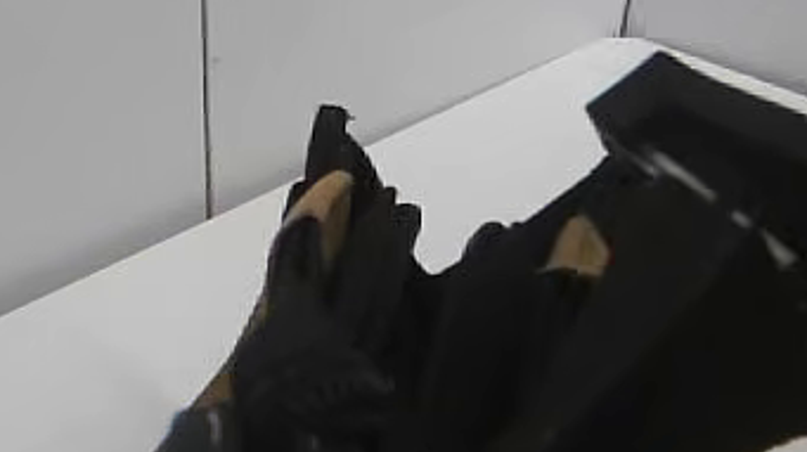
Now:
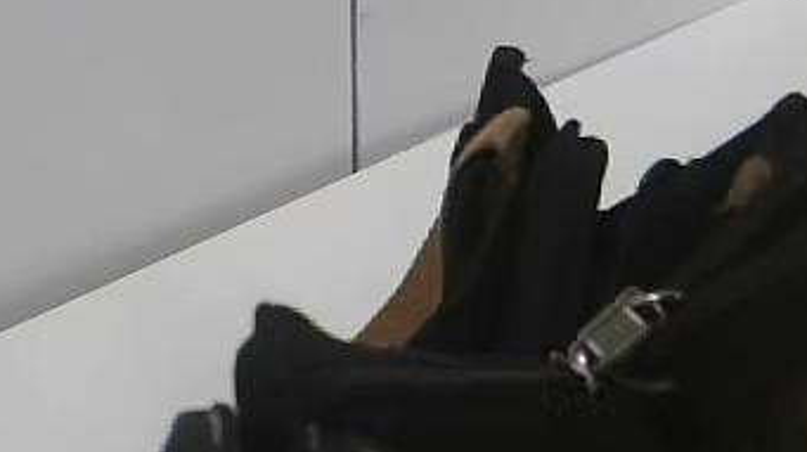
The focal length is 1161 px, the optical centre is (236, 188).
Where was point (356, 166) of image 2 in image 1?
[210, 212]
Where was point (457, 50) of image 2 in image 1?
[310, 95]
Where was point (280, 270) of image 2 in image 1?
[127, 324]
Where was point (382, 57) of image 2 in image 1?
[231, 104]
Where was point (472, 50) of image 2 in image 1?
[320, 97]
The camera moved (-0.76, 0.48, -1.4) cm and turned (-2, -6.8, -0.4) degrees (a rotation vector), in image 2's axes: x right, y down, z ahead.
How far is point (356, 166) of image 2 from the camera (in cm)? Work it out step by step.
In image 1: (210, 212)
Lens distortion: small
Without the rotation = (210, 212) rotated by (2, 6.8, 0.4) degrees = (348, 172)
Disparity in x = 348 - 356 = -8 px, too small to triangulate
Estimated depth ≈ 69.1 cm
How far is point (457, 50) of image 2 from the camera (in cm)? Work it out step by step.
In image 1: (310, 95)
Lens distortion: small
Without the rotation = (310, 95) rotated by (2, 6.8, 0.4) degrees = (451, 53)
Disparity in x = 451 - 457 = -6 px, too small to triangulate
Estimated depth ≈ 69.7 cm
